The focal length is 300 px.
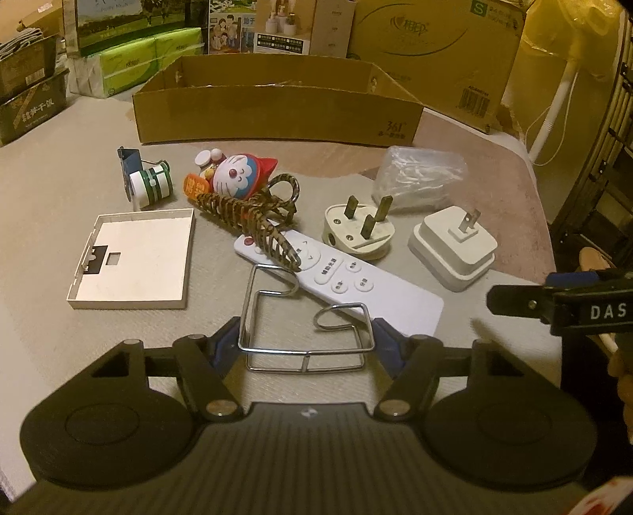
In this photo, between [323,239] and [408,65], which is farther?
[408,65]

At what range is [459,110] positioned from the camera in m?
0.469

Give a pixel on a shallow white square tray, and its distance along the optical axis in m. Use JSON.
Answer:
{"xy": [134, 261], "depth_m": 0.186}

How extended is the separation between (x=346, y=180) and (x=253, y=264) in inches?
5.43

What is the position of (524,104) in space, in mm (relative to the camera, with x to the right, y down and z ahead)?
(757, -514, 734)

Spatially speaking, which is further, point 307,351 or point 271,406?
point 307,351

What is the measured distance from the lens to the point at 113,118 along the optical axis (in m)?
0.348

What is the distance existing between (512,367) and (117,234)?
0.258m

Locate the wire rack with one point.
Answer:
[306,352]

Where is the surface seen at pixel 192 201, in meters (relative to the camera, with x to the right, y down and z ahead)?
(-0.100, -0.043, 0.239)

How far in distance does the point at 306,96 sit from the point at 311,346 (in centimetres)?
24.7

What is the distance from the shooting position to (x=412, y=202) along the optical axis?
25.5 centimetres

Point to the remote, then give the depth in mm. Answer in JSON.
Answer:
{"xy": [340, 281], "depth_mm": 182}

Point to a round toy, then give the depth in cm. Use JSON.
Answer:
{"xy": [241, 174], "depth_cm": 20.6}

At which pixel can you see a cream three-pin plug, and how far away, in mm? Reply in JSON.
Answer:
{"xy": [358, 234], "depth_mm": 208}

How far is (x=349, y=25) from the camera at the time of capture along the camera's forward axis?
446 mm

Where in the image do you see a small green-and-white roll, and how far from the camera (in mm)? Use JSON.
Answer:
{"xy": [152, 184], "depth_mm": 212}

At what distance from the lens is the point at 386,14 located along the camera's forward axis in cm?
40.9

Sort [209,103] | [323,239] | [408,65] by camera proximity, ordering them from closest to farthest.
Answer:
[323,239], [209,103], [408,65]

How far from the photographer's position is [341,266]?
0.192m

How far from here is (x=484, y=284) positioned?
21.5cm

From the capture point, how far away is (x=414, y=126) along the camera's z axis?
0.324 metres

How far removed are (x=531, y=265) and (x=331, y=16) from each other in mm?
489
